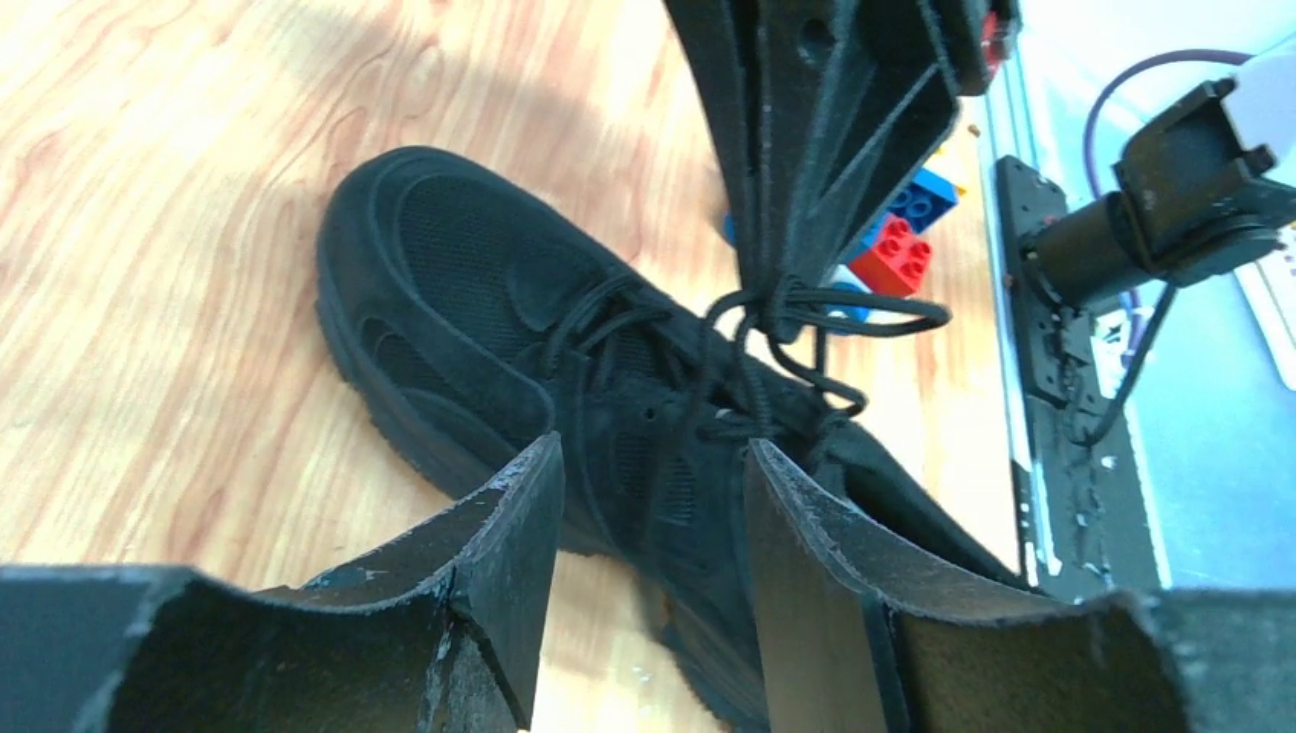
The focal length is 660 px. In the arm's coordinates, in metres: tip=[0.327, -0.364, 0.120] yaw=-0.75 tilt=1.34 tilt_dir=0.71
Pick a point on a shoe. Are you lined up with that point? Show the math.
Shoe: at (506, 339)
Going straight down, the gripper lands at: (589, 494)
Error right in the picture ≈ -0.029 m
Error up in the picture ≈ 0.041 m
Picture right, in the arm's axes = (cos(yaw), sin(yaw)) = (cos(-0.75), sin(-0.75)) = (0.732, -0.682)
Picture up, in the arm's axes = (-sin(yaw), cos(yaw)) = (0.682, 0.732)
Move = error right × picture right + error up × picture up = -0.029 × (0.732, -0.682) + 0.041 × (0.682, 0.732) = (0.007, 0.050) m
Goal = tip + move = (0.327, -0.364) + (0.007, 0.050) = (0.334, -0.314) m
Length of the move = √(0.007² + 0.050²) = 0.050 m
Lined up (within 0.02 m)? 0.050 ≥ 0.02, so no
